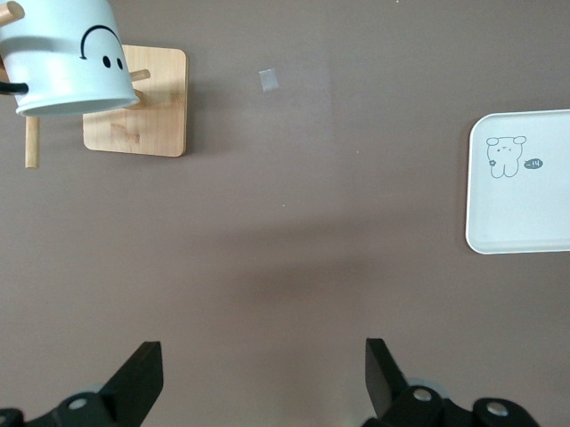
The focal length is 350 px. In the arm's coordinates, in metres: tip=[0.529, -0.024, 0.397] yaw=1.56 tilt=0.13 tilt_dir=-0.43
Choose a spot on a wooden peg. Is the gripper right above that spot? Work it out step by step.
Wooden peg: pixel (32, 122)
Spot straight below the gripper: (295, 203)
Offset right in the image ≈ -0.233 m
Offset up in the image ≈ 0.119 m
Image right, in the arm's axes = (cos(yaw), sin(yaw)) = (cos(1.56), sin(1.56)) = (0.011, 1.000)
Image up, in the arm's axes = (-sin(yaw), cos(yaw)) = (-1.000, 0.011)
Move = offset right × image right + offset up × image up = -0.233 × (0.011, 1.000) + 0.119 × (-1.000, 0.011) = (-0.122, -0.232) m
New position = tip + move = (0.529, -0.024) + (-0.122, -0.232) = (0.407, -0.256) m
Distance to move = √((-0.122)² + (-0.232)²) = 0.262 m
Lined up (within 0.02 m)? 0.262 ≥ 0.02, so no
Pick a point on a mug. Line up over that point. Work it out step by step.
Mug: pixel (62, 53)
Spot straight below the gripper: (295, 203)
Offset right in the image ≈ -0.161 m
Offset up in the image ≈ 0.165 m
Image right, in the arm's axes = (cos(yaw), sin(yaw)) = (cos(1.56), sin(1.56)) = (0.011, 1.000)
Image up, in the arm's axes = (-sin(yaw), cos(yaw)) = (-1.000, 0.011)
Move = offset right × image right + offset up × image up = -0.161 × (0.011, 1.000) + 0.165 × (-1.000, 0.011) = (-0.167, -0.159) m
New position = tip + move = (0.529, -0.024) + (-0.167, -0.159) = (0.362, -0.183) m
Distance to move = √((-0.167)² + (-0.159)²) = 0.231 m
Lined up before moving (within 0.02 m)? 0.231 ≥ 0.02, so no
